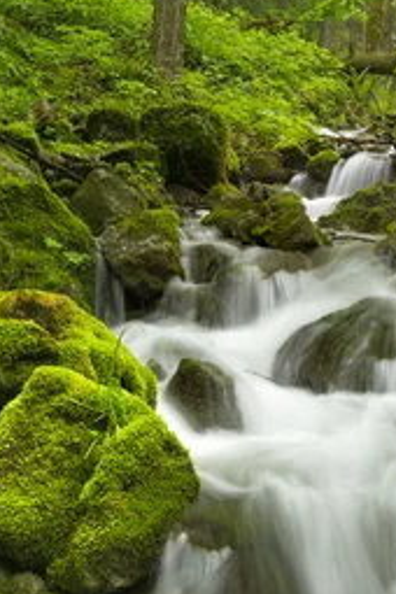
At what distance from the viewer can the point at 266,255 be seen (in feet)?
32.8

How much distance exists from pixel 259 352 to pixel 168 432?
3409 mm

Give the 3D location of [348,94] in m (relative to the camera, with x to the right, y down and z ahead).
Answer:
(3.40, -4.50, 19.93)

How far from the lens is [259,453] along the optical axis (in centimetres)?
634

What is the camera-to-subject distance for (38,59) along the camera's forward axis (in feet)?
48.7

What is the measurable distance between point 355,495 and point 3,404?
7.89 ft

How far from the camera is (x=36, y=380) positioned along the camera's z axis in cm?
555

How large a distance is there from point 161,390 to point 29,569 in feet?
9.03

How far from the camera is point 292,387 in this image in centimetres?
788

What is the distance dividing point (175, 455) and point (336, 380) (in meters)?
2.98

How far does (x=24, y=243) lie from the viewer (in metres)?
8.07

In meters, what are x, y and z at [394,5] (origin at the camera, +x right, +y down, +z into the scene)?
(5.93, -8.60, 26.71)

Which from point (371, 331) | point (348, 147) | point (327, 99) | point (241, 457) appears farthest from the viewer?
point (327, 99)

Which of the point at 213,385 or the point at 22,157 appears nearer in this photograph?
the point at 213,385

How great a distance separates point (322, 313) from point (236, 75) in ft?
32.3

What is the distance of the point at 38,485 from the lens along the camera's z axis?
4.99 metres

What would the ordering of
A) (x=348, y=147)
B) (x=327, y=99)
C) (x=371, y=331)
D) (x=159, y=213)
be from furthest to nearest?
(x=327, y=99)
(x=348, y=147)
(x=159, y=213)
(x=371, y=331)

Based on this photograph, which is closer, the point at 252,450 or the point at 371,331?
the point at 252,450

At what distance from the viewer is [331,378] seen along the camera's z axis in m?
7.84

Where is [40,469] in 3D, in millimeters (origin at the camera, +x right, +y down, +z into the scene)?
(-922, 1017, 5102)

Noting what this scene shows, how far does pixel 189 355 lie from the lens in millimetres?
8078

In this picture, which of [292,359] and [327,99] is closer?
[292,359]

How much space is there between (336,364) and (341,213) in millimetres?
4338
